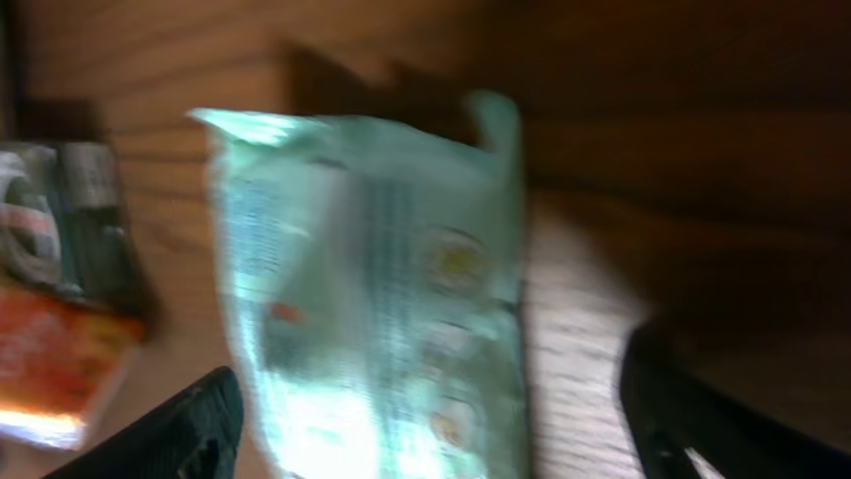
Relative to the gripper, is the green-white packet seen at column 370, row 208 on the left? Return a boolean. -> True
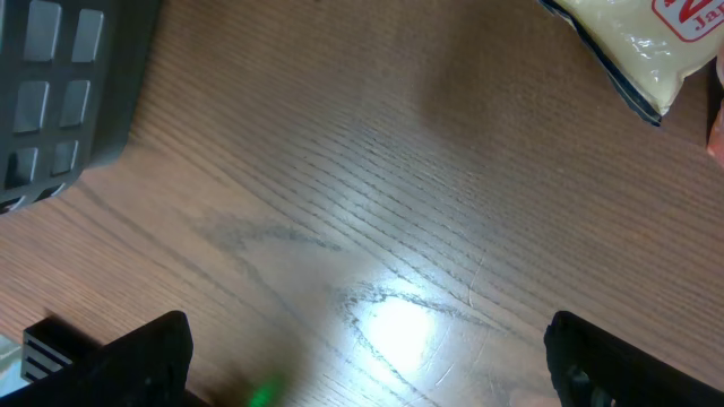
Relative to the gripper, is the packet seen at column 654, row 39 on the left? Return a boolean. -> False
